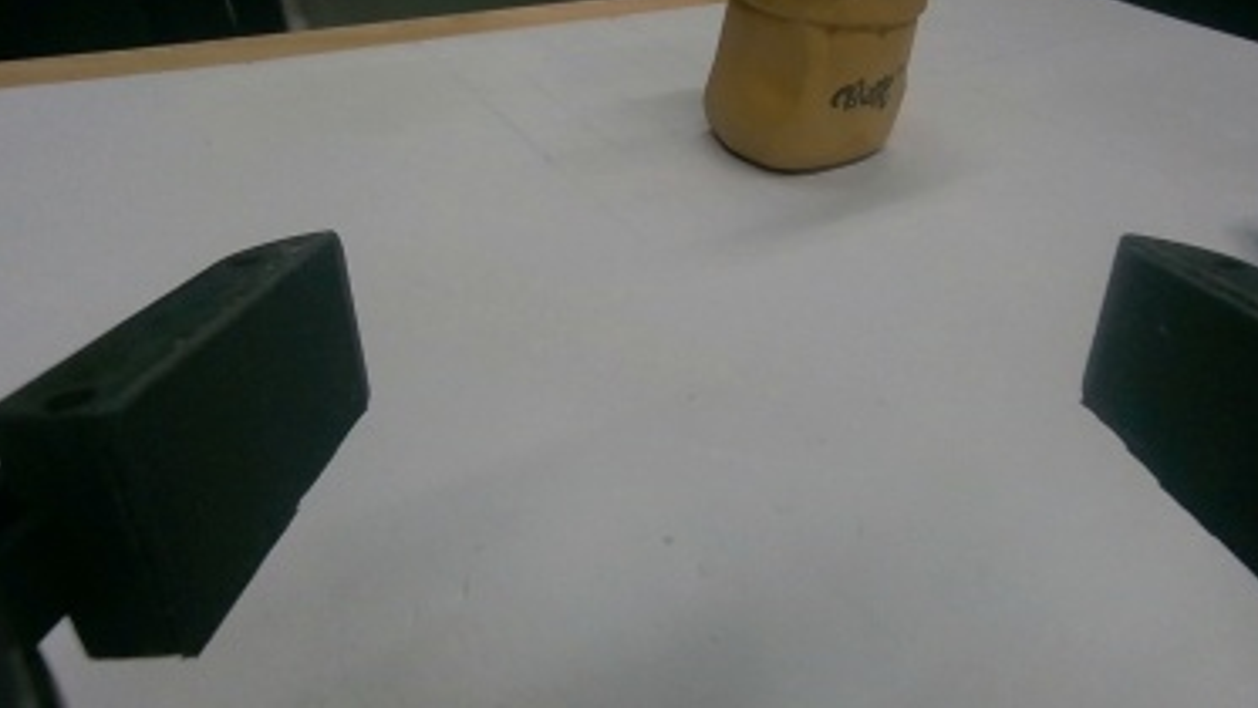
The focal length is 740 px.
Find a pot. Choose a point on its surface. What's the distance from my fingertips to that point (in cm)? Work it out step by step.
Where the fingertips would meet: at (721, 272), depth ≈ 10.8 cm
Pot: at (817, 59), depth ≈ 27.0 cm
Forward = object depth − fingertip depth = 27.0 − 10.8 = 16.2 cm
Right of the fingertips ≈ 4.3 cm
Down from the fingertips ≈ -8.6 cm
Straight-line distance = √(forward² + right² + down²) = √(16.2² + 4.3² + (-8.6)²) = 18.8 cm
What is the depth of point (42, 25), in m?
1.327
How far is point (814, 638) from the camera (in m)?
0.143
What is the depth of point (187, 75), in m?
0.326
